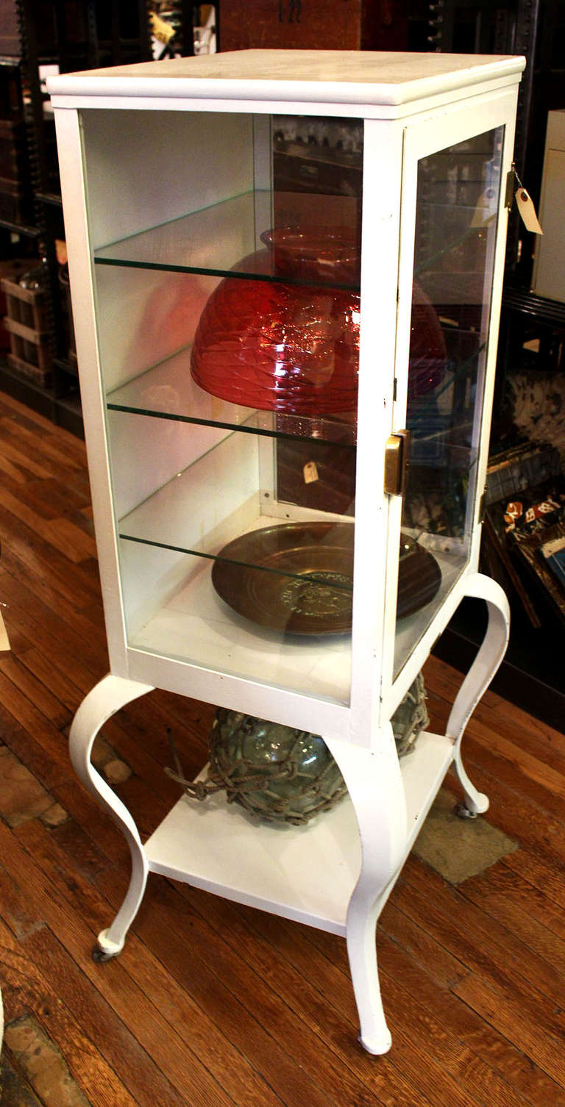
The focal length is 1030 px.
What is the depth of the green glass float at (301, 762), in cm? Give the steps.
Endpoints: (165, 772), (426, 727)
Physical size: about 39.2 cm
Size in the image = sqrt((426 - 165)^2 + (772 - 727)^2) = 265 px
Distance = focal length * physical size / size in the image = 1030 * 39.2 / 265 = 152.4 cm
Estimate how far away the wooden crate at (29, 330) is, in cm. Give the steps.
Endpoints: (22, 281), (32, 379)
Physical size: about 34.1 cm
Size in the image = sqrt((32 - 22)^2 + (379 - 281)^2) = 99 px
Distance = focal length * physical size / size in the image = 1030 * 34.1 / 99 = 354.8 cm
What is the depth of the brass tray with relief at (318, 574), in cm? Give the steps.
Endpoints: (211, 580), (441, 580)
Physical size: about 28.6 cm
Size in the image = 441 - 211 = 230 px
Distance = focal length * physical size / size in the image = 1030 * 28.6 / 230 = 128.1 cm
